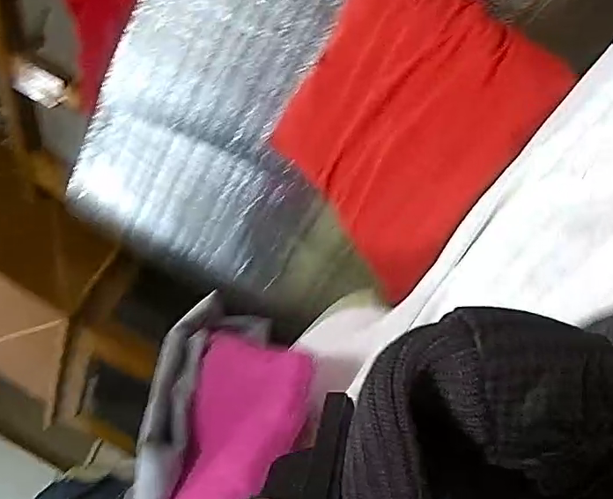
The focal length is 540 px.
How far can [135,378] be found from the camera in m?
1.09

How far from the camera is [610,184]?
1.244 feet

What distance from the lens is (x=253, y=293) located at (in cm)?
117.5

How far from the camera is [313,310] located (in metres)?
1.19

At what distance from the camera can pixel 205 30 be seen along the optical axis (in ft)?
2.81

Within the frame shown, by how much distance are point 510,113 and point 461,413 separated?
58.6 centimetres

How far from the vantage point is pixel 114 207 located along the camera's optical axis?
1085mm

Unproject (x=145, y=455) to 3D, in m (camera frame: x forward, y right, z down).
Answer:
(0.570, -0.189, 0.231)

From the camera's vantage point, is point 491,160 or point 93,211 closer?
point 491,160

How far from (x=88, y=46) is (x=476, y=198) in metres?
0.75

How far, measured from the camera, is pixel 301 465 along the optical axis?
93mm

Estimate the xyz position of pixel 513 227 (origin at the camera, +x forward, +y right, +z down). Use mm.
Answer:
(496, 199, -22)

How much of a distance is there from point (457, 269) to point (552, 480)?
49.2cm

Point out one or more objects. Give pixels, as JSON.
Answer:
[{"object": "jacket", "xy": [608, 439]}]

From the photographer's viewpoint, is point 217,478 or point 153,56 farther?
point 153,56

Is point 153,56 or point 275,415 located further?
point 153,56

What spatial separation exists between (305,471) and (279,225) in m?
0.98

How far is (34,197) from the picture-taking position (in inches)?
47.04
